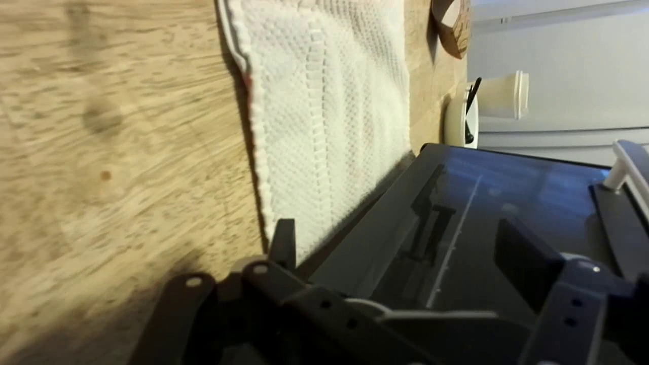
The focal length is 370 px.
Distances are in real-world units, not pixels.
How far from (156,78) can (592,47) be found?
51.16 inches

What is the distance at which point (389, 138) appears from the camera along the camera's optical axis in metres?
0.36

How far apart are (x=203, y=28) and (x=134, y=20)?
0.03 meters

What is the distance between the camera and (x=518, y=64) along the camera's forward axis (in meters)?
1.15

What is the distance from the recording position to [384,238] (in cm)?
25.5

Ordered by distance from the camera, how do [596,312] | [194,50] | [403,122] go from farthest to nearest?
[403,122] > [194,50] > [596,312]

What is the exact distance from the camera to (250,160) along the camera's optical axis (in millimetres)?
188

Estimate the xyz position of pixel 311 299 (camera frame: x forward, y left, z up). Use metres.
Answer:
(0.092, 0.004, -0.029)

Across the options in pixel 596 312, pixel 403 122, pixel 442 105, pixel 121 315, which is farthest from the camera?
pixel 442 105

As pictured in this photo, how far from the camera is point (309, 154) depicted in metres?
0.23

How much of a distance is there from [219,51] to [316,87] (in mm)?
81

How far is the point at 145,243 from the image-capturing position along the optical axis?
13.8cm

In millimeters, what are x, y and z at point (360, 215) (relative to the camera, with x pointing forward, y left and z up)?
(307, -28, -25)

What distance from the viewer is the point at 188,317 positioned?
0.302 ft

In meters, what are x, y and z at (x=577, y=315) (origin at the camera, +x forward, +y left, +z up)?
(0.087, -0.058, -0.030)

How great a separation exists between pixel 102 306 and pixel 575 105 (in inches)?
54.90

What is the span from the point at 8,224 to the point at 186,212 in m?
0.06

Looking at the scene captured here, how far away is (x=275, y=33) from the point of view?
0.19 meters

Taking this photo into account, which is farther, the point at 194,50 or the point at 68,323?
the point at 194,50

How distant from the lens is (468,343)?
0.283 ft

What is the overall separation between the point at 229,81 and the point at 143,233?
3.04 inches

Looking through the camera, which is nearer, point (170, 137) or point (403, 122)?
point (170, 137)

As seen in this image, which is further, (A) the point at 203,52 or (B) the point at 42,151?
(A) the point at 203,52
